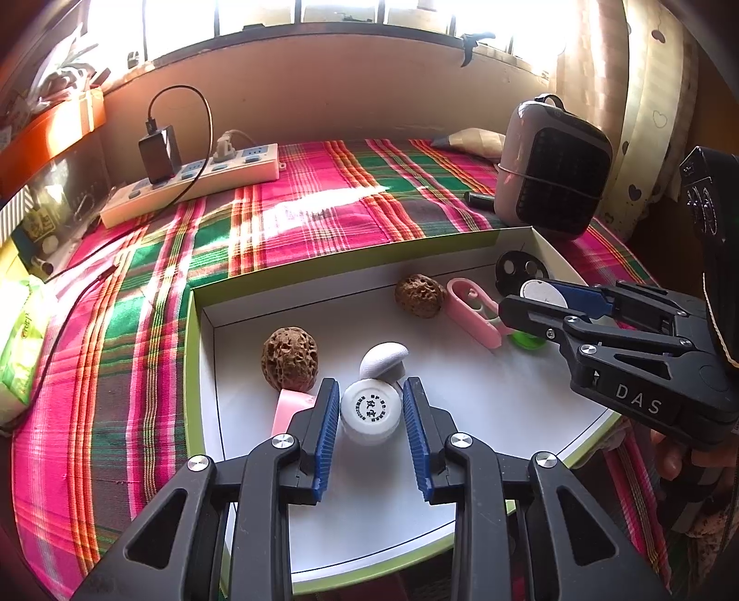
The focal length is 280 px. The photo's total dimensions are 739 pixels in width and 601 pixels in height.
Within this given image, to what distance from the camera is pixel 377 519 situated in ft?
0.330

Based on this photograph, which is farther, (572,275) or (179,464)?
(572,275)

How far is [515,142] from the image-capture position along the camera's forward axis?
0.625 ft

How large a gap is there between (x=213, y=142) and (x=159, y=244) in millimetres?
284

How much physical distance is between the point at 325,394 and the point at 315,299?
0.243 ft

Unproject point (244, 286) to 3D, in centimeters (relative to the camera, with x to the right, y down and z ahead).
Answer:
(-6.8, -1.5, 14.4)

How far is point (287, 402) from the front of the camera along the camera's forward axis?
11.3 cm

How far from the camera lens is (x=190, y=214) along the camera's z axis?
247mm

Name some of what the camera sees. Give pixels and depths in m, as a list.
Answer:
- white round cap [370, 411]: 0.114 m
- shallow white box [208, 370]: 0.130 m

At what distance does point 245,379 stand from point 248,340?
0.080ft

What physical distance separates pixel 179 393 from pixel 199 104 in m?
0.475

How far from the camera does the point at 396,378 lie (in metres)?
0.132

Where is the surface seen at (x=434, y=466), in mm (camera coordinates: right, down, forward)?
(19, 44, 72)

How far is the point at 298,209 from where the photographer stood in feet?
0.794

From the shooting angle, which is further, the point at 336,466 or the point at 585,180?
the point at 585,180

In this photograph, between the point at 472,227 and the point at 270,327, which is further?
the point at 472,227

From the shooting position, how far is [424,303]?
6.04 inches

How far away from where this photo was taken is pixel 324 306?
171mm
